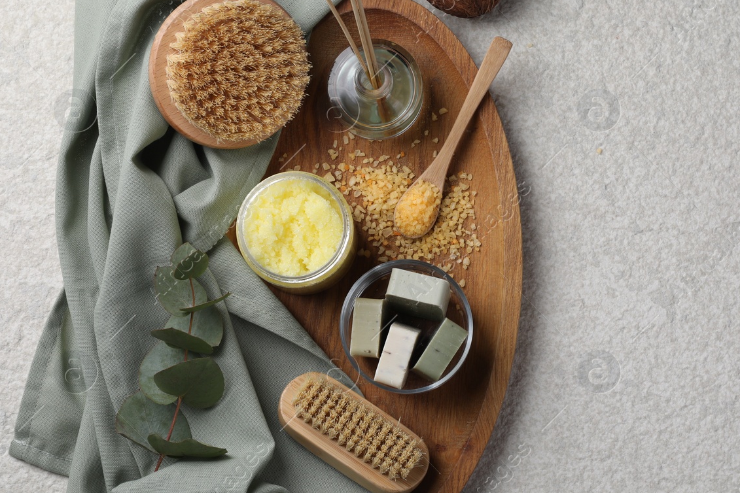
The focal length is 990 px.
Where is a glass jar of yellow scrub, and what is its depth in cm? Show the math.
Pixel: (297, 232)
Opposite edges: (257, 185), (337, 281)
Span in pixels = sqrt((337 - 257)^2 + (281 - 185)^2) = 125 px
Real span ≈ 7.9 cm
Distance from the camera = focal length * real span / span in pixels = 990 * 7.9 / 125 = 62.6 cm
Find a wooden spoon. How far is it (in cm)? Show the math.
Pixel: (434, 176)
Opposite edges: (405, 235), (503, 38)
Span in pixels = sqrt((503 - 405)^2 + (235 - 38)^2) = 220 px
Real span ≈ 14.7 cm
Distance from the camera = focal length * real span / span in pixels = 990 * 14.7 / 220 = 66.2 cm
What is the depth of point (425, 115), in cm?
68.1
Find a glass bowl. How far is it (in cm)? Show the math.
Pixel: (377, 291)
Opposite edges: (358, 279), (459, 369)
Span in pixels = sqrt((459 - 358)^2 + (369 - 279)^2) = 135 px
Real span ≈ 8.9 cm
Distance from the camera = focal length * real span / span in pixels = 990 * 8.9 / 135 = 65.3 cm
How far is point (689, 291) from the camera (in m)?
0.716
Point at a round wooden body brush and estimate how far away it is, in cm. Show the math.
Pixel: (228, 68)
Opposite edges: (182, 133), (274, 2)
Span in pixels = sqrt((274 - 182)^2 + (133 - 2)^2) = 160 px
Real span ≈ 10.3 cm
Distance from the camera = focal length * real span / span in pixels = 990 * 10.3 / 160 = 63.7 cm
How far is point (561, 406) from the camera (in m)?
0.704
